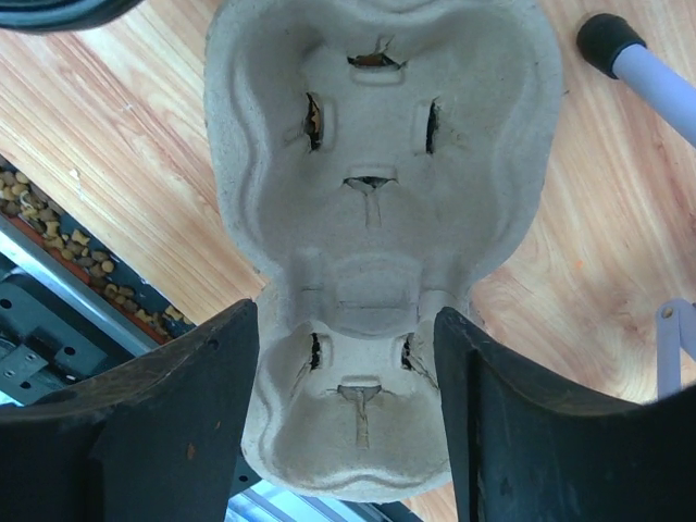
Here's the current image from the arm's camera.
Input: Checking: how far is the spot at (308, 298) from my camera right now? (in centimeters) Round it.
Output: Approx. 17 cm.
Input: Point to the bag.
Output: Bag not found.
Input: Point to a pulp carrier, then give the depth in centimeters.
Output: (375, 131), 18 cm
